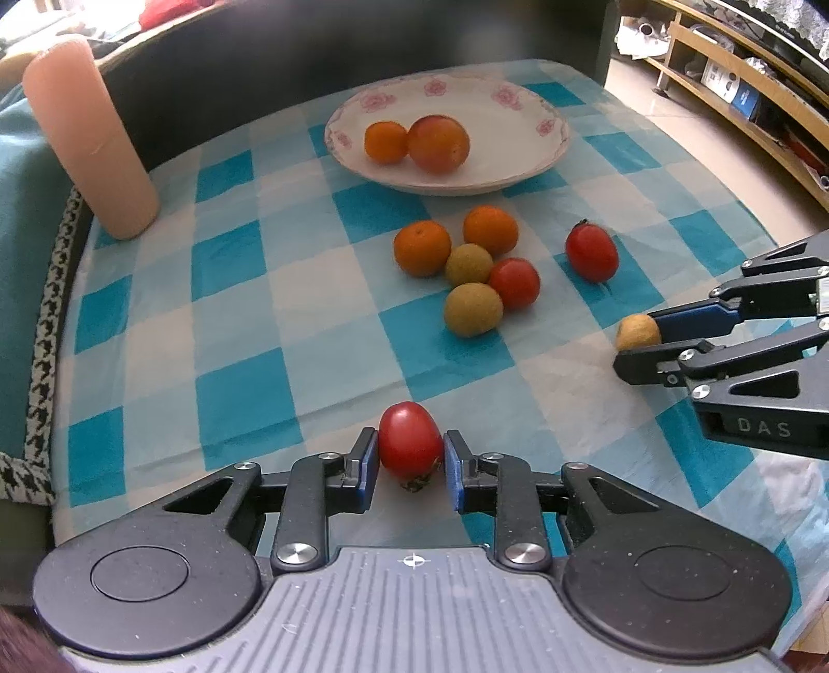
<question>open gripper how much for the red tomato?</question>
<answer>Roughly 3.0 cm.</answer>
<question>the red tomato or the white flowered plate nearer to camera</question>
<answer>The red tomato.</answer>
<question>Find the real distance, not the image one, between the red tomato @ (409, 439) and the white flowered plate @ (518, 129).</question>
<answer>Roughly 26.9 cm.</answer>
